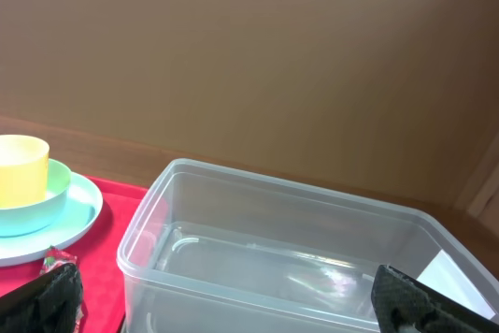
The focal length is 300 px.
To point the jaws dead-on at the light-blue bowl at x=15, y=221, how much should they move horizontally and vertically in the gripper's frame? 8.5 inches to the left, 4.2 inches down.
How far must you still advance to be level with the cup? 8.2 inches.
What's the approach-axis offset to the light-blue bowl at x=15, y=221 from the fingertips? 7.2 inches.
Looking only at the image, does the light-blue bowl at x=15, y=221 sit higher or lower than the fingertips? Higher.
